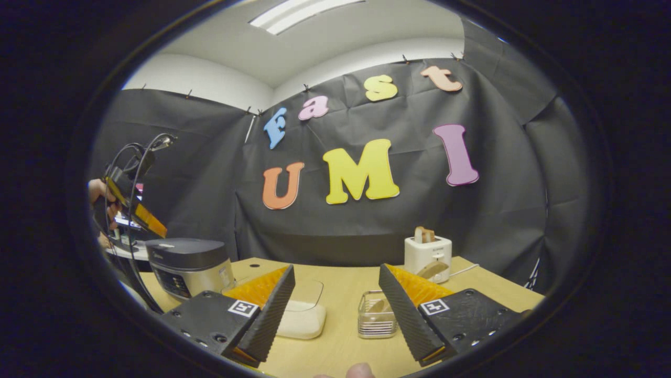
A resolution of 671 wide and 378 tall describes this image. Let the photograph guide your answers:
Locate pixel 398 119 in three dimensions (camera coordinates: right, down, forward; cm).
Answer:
(32.7, -48.4, 72.6)

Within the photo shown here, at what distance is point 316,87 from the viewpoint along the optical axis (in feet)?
3.546

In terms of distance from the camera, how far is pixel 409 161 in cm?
67.5

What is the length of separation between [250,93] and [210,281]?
2.556m

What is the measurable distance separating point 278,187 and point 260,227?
1.026ft

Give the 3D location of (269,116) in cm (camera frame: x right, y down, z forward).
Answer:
(-56.1, -87.3, 124.6)

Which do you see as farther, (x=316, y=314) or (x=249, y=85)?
(x=249, y=85)

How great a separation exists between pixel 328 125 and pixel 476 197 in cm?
88.8

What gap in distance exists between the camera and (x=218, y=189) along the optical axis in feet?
3.414

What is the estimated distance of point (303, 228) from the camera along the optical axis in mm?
889

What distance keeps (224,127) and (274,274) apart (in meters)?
1.519

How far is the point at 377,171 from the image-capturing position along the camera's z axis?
2.439 ft

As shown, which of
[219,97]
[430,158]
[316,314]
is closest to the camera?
[316,314]

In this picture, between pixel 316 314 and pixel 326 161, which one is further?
pixel 326 161

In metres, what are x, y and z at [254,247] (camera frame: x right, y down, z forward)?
(-0.547, 0.336, 1.068)

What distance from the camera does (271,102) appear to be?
2000mm

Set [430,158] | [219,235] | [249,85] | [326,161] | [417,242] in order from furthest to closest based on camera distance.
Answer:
1. [249,85]
2. [219,235]
3. [326,161]
4. [430,158]
5. [417,242]

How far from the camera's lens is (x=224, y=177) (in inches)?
42.74

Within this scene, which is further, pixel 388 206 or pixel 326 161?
pixel 326 161

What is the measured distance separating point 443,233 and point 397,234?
0.204m

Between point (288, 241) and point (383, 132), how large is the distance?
2.717 feet

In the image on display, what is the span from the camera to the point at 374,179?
0.746m

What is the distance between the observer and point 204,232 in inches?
36.35
